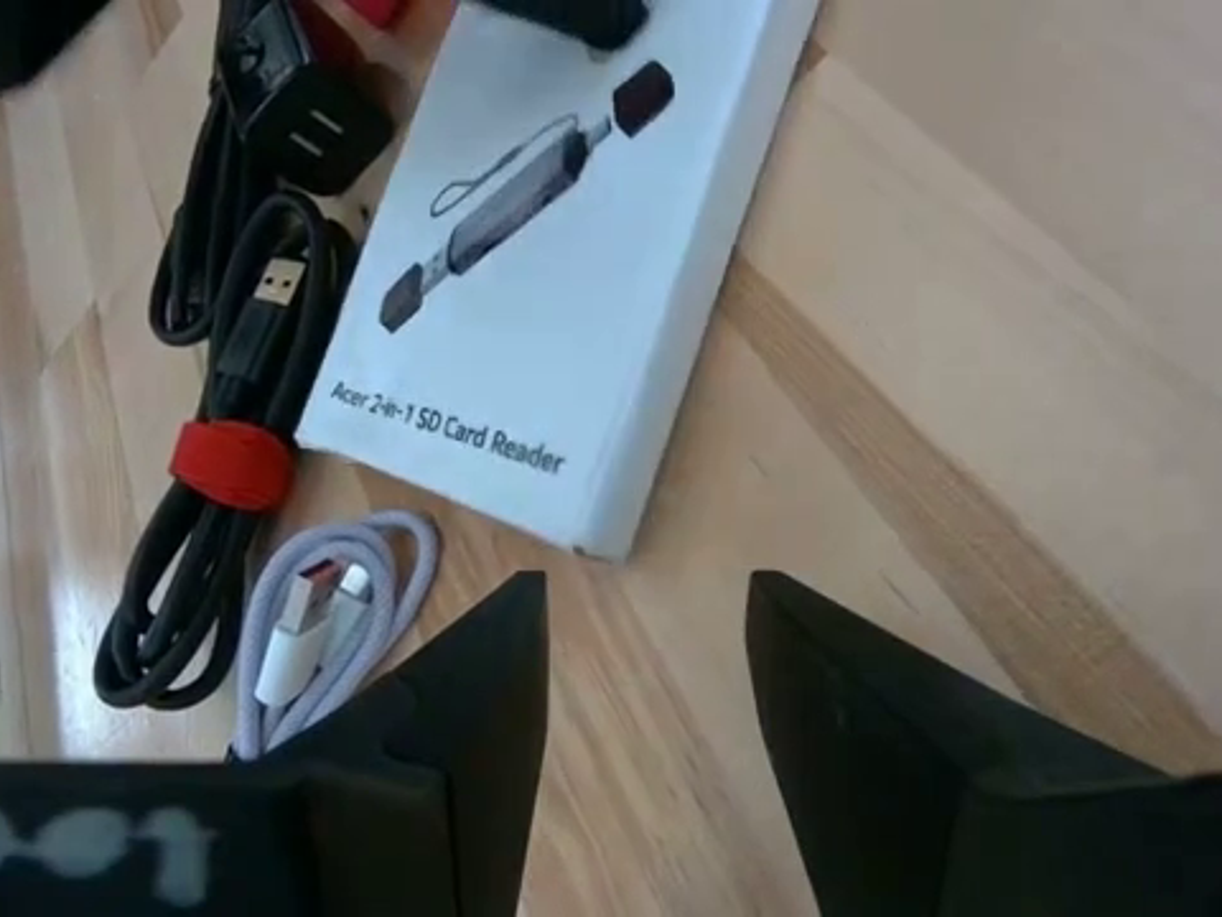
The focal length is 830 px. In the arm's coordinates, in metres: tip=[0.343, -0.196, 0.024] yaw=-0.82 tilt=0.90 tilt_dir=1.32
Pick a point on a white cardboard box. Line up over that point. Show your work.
White cardboard box: pixel (502, 403)
Spot straight below the gripper: (745, 640)
Offset right in the image: about -0.037 m
Offset up in the image: about 0.045 m
Image right, in the arm's axes = (cos(yaw), sin(yaw)) = (cos(-0.82), sin(-0.82)) = (0.682, -0.731)
Image up, in the arm's axes = (-sin(yaw), cos(yaw)) = (0.731, 0.682)
Move = offset right * image right + offset up * image up = -0.037 * (0.682, -0.731) + 0.045 * (0.731, 0.682) = (0.008, 0.058) m
Target = tip + move = (0.343, -0.196) + (0.008, 0.058) = (0.351, -0.138) m
Distance to move = sqrt(0.008^2 + 0.058^2) = 0.059 m
Lined up before moving (within 0.02 m)? 0.059 >= 0.02, so no
